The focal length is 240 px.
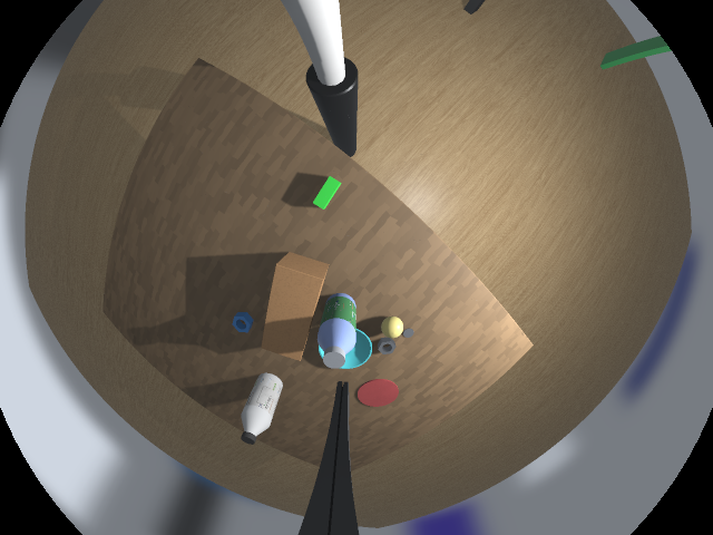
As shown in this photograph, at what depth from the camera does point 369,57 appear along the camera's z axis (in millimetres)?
847

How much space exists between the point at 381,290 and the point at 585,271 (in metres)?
1.81

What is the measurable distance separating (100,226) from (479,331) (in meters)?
2.39

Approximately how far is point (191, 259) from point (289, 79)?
101.0cm

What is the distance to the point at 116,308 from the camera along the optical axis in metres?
0.47

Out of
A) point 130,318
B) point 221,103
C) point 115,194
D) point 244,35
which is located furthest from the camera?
point 115,194

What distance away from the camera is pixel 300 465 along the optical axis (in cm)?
180.8

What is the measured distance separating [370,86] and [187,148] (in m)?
0.92

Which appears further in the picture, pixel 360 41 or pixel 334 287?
pixel 360 41

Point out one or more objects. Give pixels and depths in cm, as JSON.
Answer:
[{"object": "box", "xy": [292, 304], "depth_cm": 36.6}, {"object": "nut", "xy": [386, 348], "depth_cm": 48.1}, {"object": "ball", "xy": [392, 327], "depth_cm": 42.5}, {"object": "bottle", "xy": [338, 330], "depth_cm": 33.2}, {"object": "block", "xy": [326, 193], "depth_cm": 36.5}]

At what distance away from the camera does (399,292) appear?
0.45 m

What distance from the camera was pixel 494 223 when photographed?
43.35 inches

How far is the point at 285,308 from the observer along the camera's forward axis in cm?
36.8

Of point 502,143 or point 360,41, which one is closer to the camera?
point 360,41

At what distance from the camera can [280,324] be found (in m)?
0.38

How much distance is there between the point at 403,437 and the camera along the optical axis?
23.53 inches

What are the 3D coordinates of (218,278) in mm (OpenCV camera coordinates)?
(-285, 22, 437)

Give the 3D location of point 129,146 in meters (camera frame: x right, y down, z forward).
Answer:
(-1.500, -0.800, 0.911)
